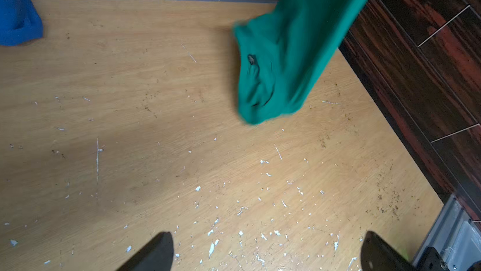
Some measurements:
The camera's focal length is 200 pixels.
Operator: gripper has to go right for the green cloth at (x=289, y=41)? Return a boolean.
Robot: true
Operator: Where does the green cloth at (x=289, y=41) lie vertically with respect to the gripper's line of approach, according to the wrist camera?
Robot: up: 0.058 m
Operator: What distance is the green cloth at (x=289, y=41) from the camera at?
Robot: 0.373 m
